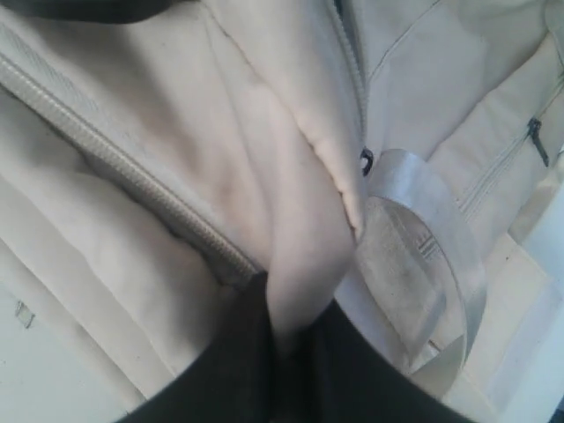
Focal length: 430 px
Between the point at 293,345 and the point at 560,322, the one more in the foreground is the point at 293,345.
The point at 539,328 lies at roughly 0.330 meters from the camera.
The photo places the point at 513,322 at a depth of 0.322 meters.
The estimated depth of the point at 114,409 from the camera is 0.222 meters.
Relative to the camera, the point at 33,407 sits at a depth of 0.211 meters.
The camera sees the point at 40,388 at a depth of 0.214 meters.
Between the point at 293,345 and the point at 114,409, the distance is 0.176 meters.
